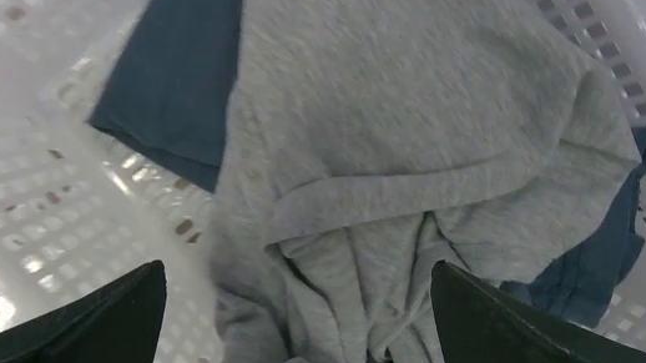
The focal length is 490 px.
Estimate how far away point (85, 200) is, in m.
0.240
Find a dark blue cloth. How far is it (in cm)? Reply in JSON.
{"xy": [575, 288], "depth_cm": 23.5}
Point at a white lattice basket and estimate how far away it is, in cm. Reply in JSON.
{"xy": [21, 208], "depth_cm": 19.5}
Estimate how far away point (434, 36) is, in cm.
20.4
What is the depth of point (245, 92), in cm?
20.6
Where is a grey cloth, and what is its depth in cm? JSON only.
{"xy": [418, 126], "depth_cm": 20.3}
